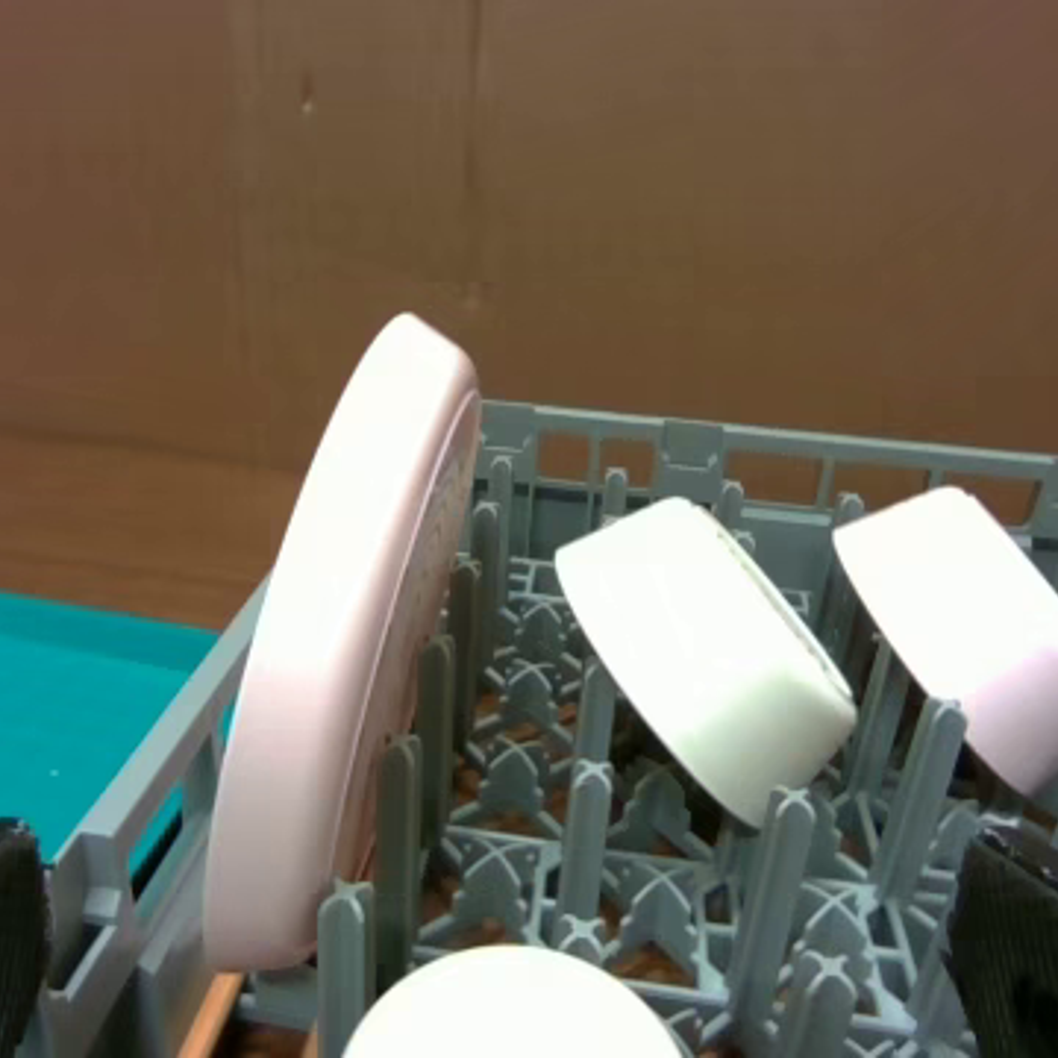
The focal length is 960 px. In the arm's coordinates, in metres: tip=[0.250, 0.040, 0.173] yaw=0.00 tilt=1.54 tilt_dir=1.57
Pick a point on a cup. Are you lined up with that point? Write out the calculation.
Cup: pixel (506, 1009)
Spot straight below the gripper: below the image
Offset right in the image ≈ 0.005 m
Offset up in the image ≈ 0.034 m
Image right, in the arm's axes = (cos(yaw), sin(yaw)) = (cos(0.00), sin(0.00)) = (1.000, 0.000)
Image up, in the arm's axes = (-sin(yaw), cos(yaw)) = (0.000, 1.000)
Move = offset right × image right + offset up × image up = 0.005 × (1.000, 0.000) + 0.034 × (0.000, 1.000) = (0.005, 0.034) m
Target = tip + move = (0.250, 0.040) + (0.005, 0.034) = (0.255, 0.074) m
Distance to move = √(0.005² + 0.034²) = 0.034 m
Lined up (within 0.02 m)? 0.034 ≥ 0.02, so no
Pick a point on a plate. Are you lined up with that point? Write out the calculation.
Plate: pixel (345, 648)
Spot straight below the gripper: below the image
Offset right in the image ≈ -0.028 m
Offset up in the image ≈ 0.086 m
Image right, in the arm's axes = (cos(yaw), sin(yaw)) = (cos(0.00), sin(0.00)) = (1.000, 0.000)
Image up, in the arm's axes = (-sin(yaw), cos(yaw)) = (0.000, 1.000)
Move = offset right × image right + offset up × image up = -0.028 × (1.000, 0.000) + 0.086 × (0.000, 1.000) = (-0.028, 0.086) m
Target = tip + move = (0.250, 0.040) + (-0.028, 0.086) = (0.222, 0.126) m
Distance to move = √((-0.028)² + 0.086²) = 0.090 m
Lined up (within 0.02 m)? 0.090 ≥ 0.02, so no
